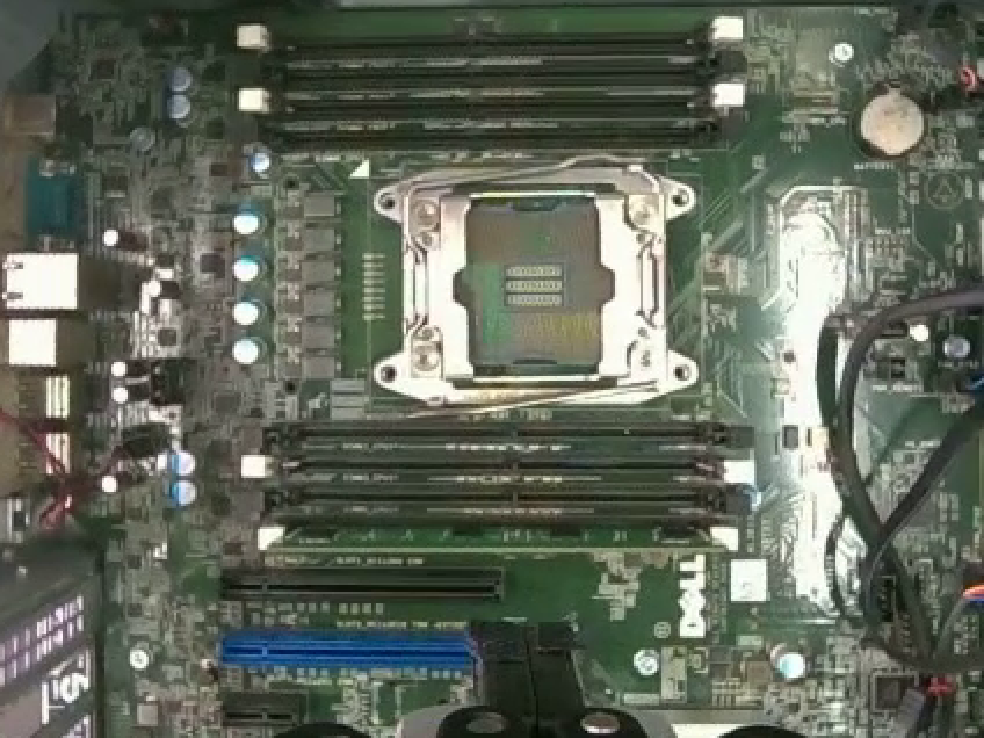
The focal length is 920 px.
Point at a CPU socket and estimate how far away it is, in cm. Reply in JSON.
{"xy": [537, 265], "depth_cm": 29.4}
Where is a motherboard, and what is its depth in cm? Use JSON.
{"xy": [453, 295], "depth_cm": 29.2}
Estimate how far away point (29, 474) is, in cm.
28.4
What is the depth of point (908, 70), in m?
0.29
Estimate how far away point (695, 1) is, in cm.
29.2
